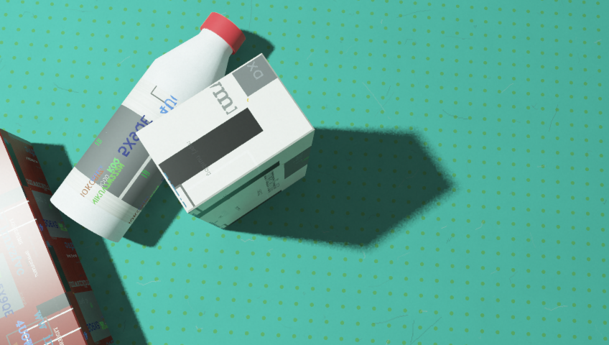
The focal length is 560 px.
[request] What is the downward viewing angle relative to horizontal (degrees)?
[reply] ~81°
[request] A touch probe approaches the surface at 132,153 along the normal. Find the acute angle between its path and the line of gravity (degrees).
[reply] ~16°
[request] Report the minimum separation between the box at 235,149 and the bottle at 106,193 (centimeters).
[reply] ~0.9 cm
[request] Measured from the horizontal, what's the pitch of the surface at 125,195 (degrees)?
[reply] ~43°
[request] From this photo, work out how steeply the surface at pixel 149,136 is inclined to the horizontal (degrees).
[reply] ~0°
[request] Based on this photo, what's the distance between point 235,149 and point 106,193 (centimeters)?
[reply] ~13.3 cm
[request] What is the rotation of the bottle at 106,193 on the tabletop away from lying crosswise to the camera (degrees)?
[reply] ~56°
